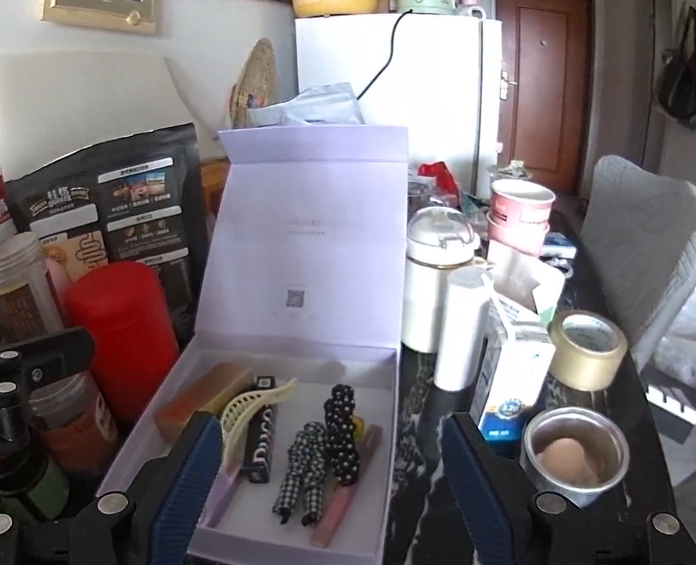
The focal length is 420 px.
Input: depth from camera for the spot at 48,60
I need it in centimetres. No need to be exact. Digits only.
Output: 39
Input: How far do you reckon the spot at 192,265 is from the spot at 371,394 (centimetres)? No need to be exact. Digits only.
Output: 25
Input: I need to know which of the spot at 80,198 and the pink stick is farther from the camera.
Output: spot at 80,198
